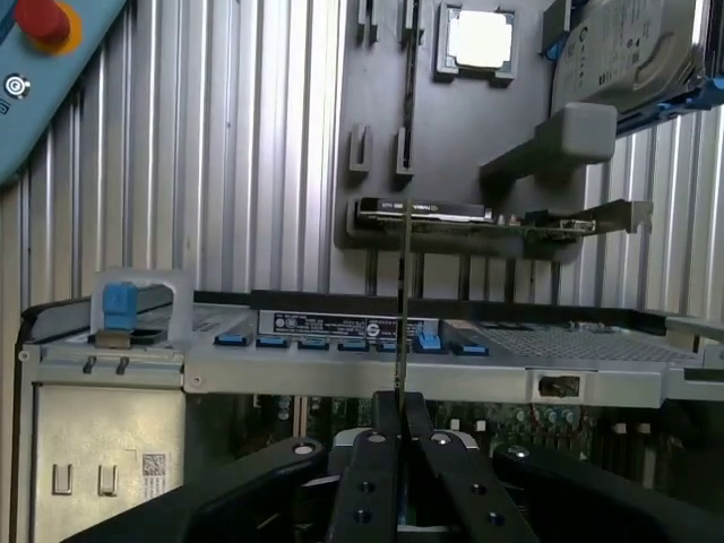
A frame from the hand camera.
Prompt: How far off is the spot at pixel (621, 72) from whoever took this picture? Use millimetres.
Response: 277 millimetres

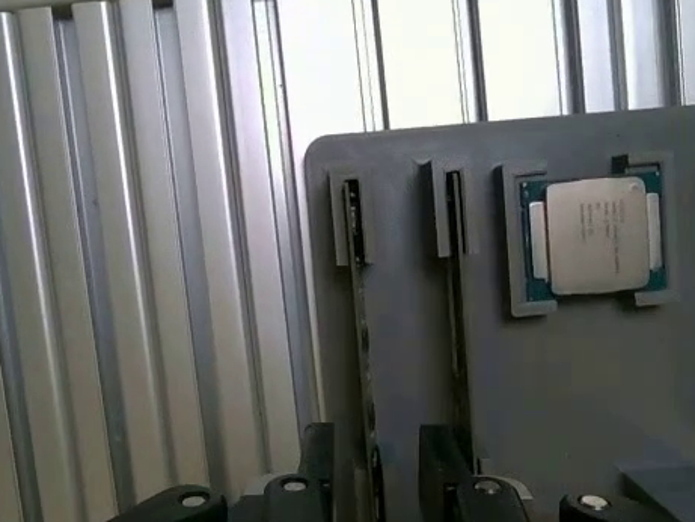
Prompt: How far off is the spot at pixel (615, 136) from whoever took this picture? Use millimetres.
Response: 235 millimetres

